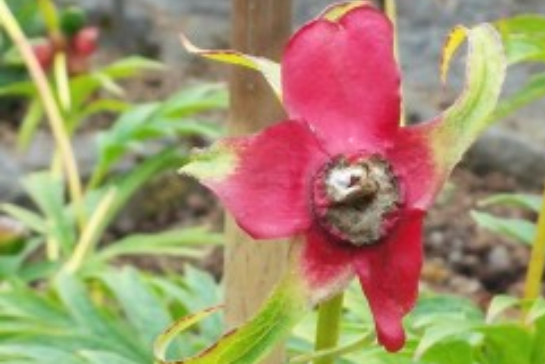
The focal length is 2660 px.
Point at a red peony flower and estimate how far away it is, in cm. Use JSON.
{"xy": [347, 159], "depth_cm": 99.5}
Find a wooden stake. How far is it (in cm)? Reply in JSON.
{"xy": [254, 256], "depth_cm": 115.7}
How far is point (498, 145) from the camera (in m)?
2.882
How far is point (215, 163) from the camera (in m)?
0.992
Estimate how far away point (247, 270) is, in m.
1.161
